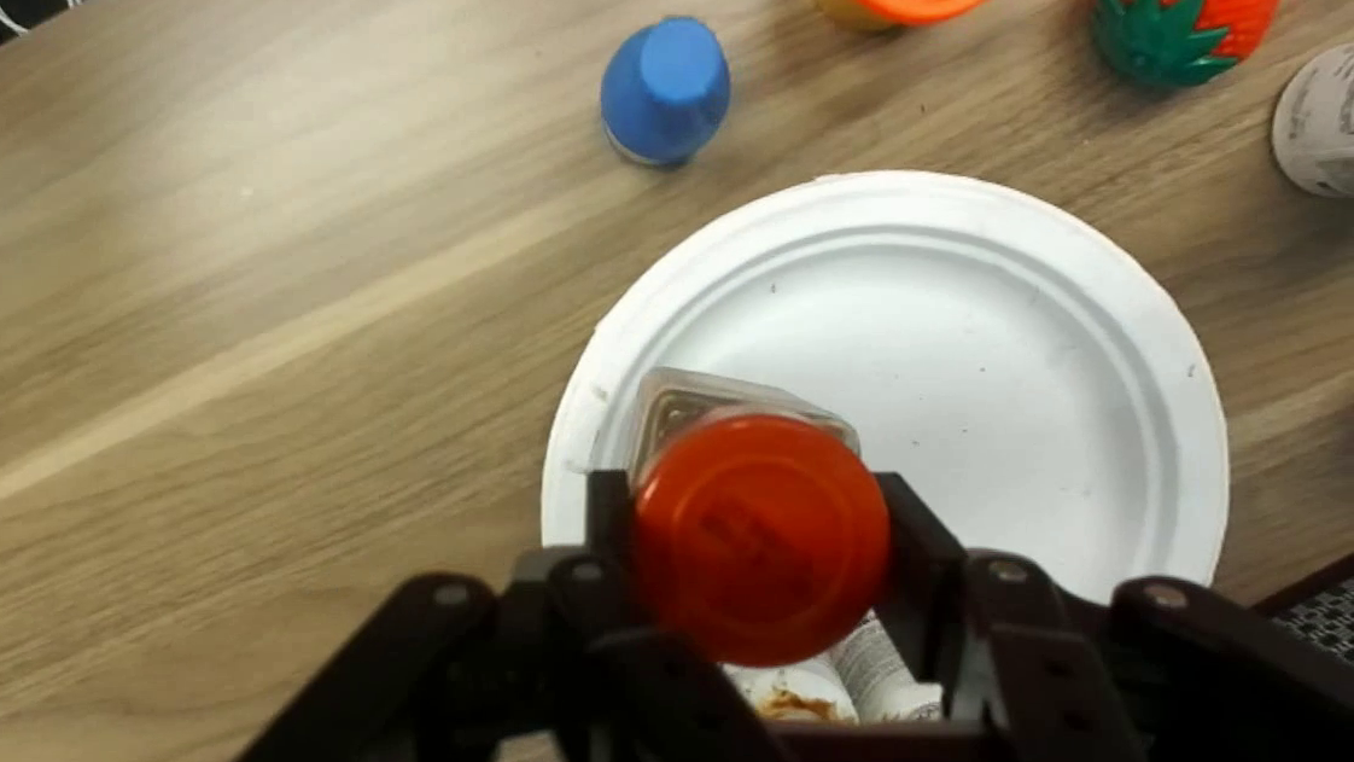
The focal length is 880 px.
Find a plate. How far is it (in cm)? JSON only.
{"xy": [911, 296], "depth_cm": 29.0}
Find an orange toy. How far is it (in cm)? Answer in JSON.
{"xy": [1185, 16], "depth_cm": 23.6}
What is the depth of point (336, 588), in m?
0.321
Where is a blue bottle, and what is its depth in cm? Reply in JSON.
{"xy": [664, 76], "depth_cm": 17.7}
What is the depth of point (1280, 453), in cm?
30.0
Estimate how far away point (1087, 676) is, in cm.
9.5
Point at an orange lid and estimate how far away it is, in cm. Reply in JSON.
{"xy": [760, 511], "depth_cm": 14.6}
